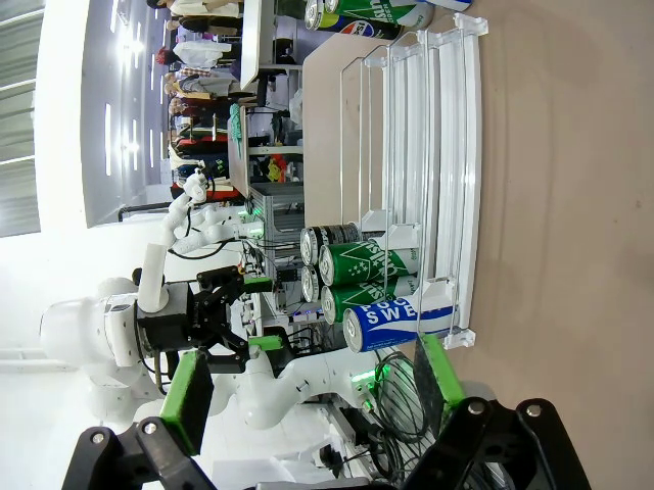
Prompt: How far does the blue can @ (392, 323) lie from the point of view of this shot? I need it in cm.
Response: 39.9 cm.

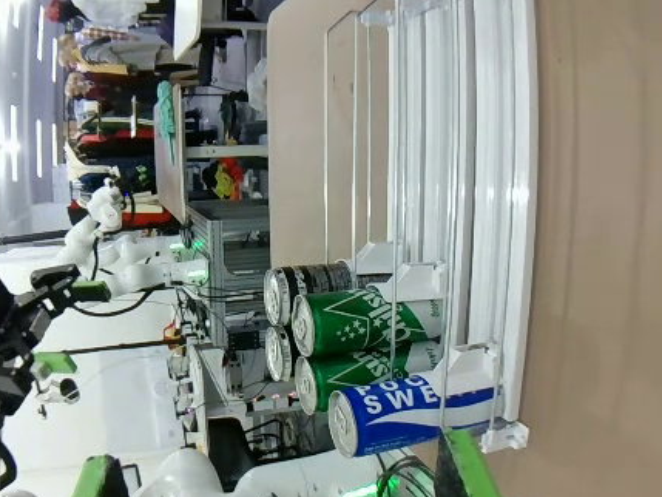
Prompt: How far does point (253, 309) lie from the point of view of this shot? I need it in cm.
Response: 283.6 cm.

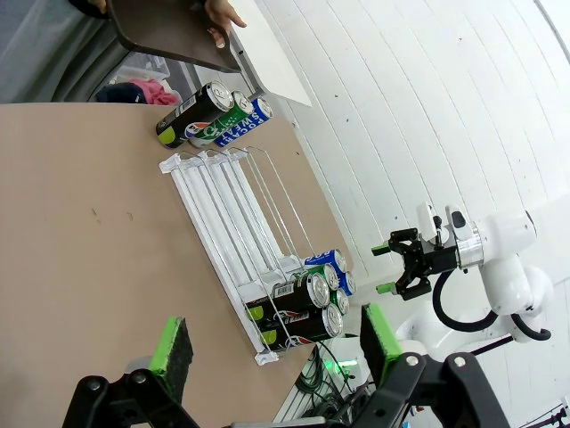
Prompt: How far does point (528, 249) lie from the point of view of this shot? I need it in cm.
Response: 168.2 cm.

